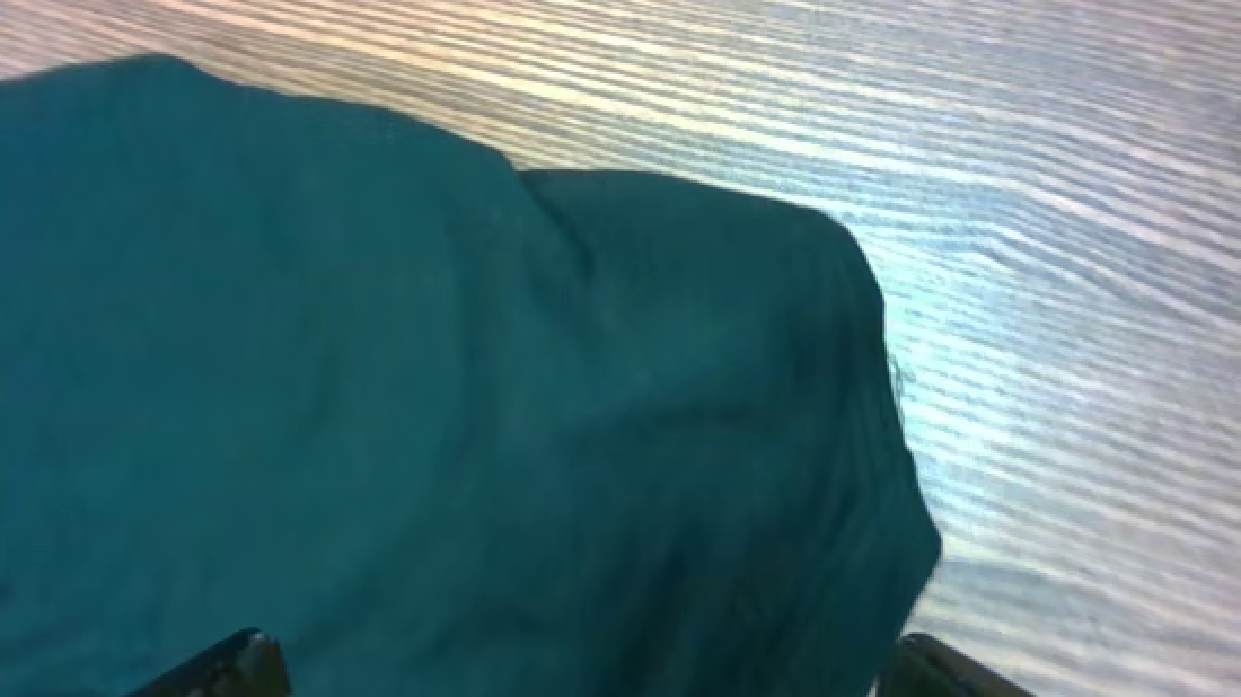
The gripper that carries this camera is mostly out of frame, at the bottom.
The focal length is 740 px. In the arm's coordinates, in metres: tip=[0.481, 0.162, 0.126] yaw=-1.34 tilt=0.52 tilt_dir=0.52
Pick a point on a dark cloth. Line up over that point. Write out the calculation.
Dark cloth: pixel (389, 398)
Going straight down, the gripper lands at: (652, 549)
Error right in the image ≈ -0.086 m
Error up in the image ≈ 0.046 m
Image right, in the arm's axes = (cos(yaw), sin(yaw)) = (cos(-1.34), sin(-1.34)) = (0.229, -0.973)
Image up, in the arm's axes = (-sin(yaw), cos(yaw)) = (0.973, 0.229)
Move = error right × image right + error up × image up = -0.086 × (0.229, -0.973) + 0.046 × (0.973, 0.229) = (0.025, 0.094) m
Target = tip + move = (0.481, 0.162) + (0.025, 0.094) = (0.506, 0.256) m
Length of the move = √(0.025² + 0.094²) = 0.097 m
Lined up before the move (within 0.02 m)? 0.097 ≥ 0.02, so no
